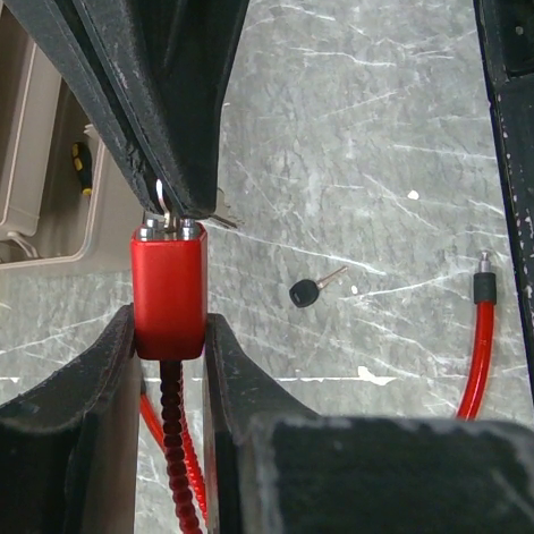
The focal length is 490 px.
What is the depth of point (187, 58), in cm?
12.1
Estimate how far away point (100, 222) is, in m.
0.55
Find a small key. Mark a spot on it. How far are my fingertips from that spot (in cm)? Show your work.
Where the fingertips would meet: pixel (178, 322), depth ~ 14.9 cm
Small key: pixel (304, 290), depth ~ 49.9 cm
Ahead = object depth - fingertip depth = 49.9 - 14.9 = 35.0 cm
Right of the fingertips ~ 11.4 cm
Down from the fingertips ~ 0.9 cm
Distance = sqrt(ahead**2 + right**2 + down**2) = sqrt(35.0**2 + 11.4**2 + 0.9**2) = 36.8 cm
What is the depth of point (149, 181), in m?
0.12
